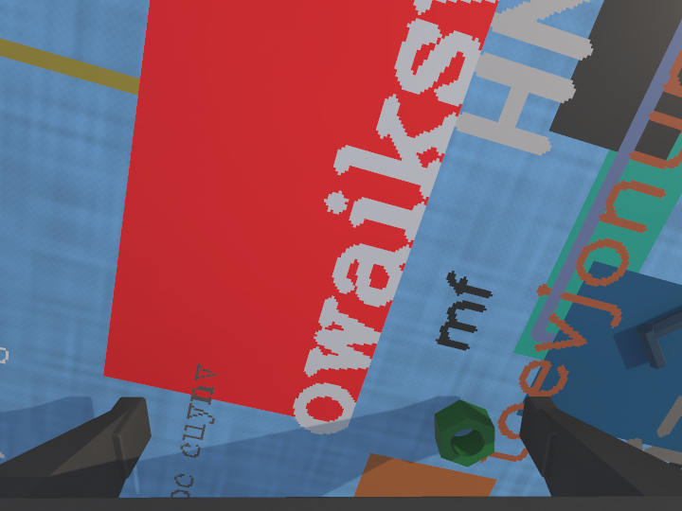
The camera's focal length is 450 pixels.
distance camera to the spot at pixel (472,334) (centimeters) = 13
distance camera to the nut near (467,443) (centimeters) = 14
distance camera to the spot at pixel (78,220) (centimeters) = 12
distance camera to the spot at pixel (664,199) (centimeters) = 12
